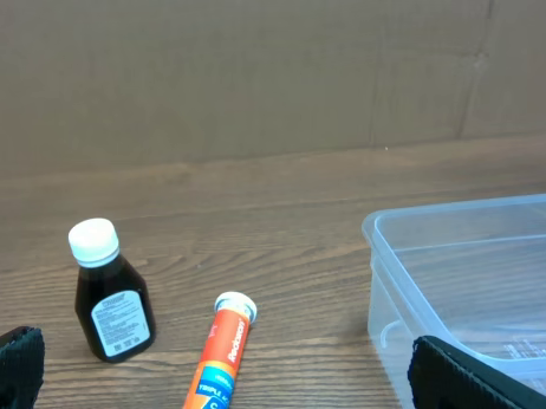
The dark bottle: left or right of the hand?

left

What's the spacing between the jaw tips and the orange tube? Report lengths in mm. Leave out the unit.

172

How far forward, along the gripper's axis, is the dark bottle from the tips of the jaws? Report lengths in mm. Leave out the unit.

142

